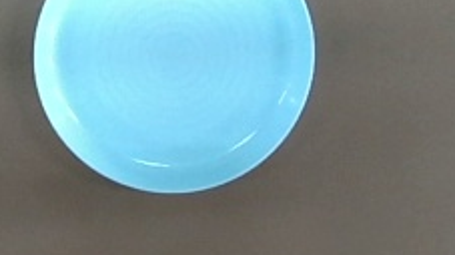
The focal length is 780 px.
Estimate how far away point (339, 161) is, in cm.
55.4
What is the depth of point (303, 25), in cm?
50.6
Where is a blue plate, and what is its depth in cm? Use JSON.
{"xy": [175, 43], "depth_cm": 52.0}
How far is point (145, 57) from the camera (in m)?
0.52
